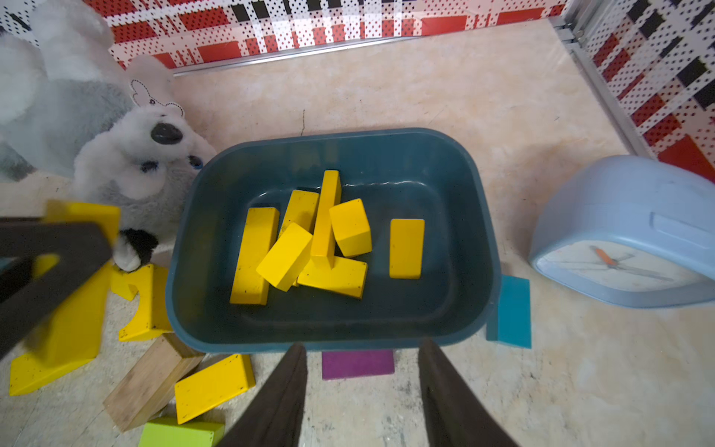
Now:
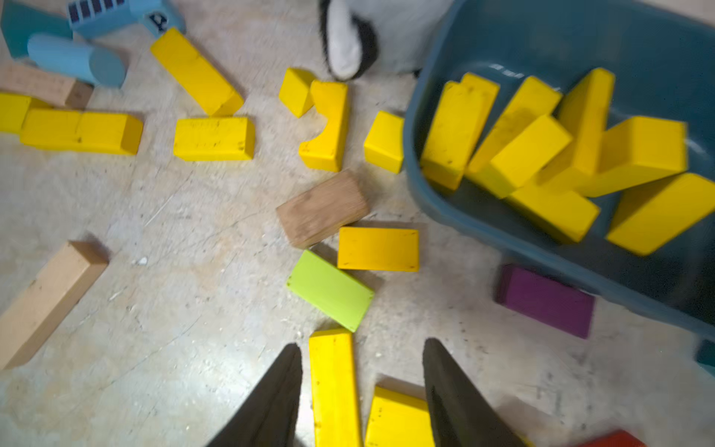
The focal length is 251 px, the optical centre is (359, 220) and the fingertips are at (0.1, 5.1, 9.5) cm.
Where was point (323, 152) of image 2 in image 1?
[139, 330]
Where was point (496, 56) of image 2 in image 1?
[271, 184]
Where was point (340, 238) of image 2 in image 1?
[177, 395]
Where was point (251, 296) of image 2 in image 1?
out of view
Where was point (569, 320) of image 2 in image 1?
[381, 364]
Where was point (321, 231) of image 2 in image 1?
[148, 401]
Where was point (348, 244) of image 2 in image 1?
[183, 397]
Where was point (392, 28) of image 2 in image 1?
[153, 223]
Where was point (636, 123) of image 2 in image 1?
[331, 212]
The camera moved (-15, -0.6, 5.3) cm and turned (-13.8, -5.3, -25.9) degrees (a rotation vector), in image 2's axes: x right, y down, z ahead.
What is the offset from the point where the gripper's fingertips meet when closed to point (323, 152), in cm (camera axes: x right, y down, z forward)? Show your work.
Same point in image 1: (139, 330)
Lens distortion: small
With the camera's turn undone = (139, 330) rotated by (13.8, 5.3, 25.9) degrees = (171, 171)
Shift in x = 171 − 323 = -152 px
Pixels from centre = 171 − 359 = -188 px
Depth = (focal length × move right − pixels from centre × move ahead) / shift = (251 × (-15) − (-188) × 5.3) / (-152) = (-3765 − (-996.4)) / (-152) = -2768.6 / (-152) = 18.2 cm
Right of the camera ≈ -2.7 cm
Down from the camera ≈ -4.6 cm
Offset = (right, down, depth) − fingertips = (-2.7, -4.6, 18.2) − (0.1, 5.1, 9.5) = (-2.8, -9.7, 8.7) cm
Between the fingers? no
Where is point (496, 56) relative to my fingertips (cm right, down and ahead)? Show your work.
Same point in image 1: (271, 184)
Lens distortion: small
With the camera's turn undone = (271, 184) rotated by (13.8, 5.3, 25.9) degrees = (329, 90)
Shift in x = 329 − 496 = -167 px
Pixels from centre = 329 − 359 = -30 px
Depth = (focal length × move right − pixels from centre × move ahead) / shift = (251 × (-15) − (-30) × 5.3) / (-167) = (-3765 − (-159)) / (-167) = -3606 / (-167) = 21.6 cm
Right of the camera ≈ 11.8 cm
Down from the camera ≈ -13.2 cm
Offset = (right, down, depth) − fingertips = (11.8, -13.2, 21.6) − (0.1, 5.1, 9.5) = (11.7, -18.3, 12.1) cm
Between the fingers? no
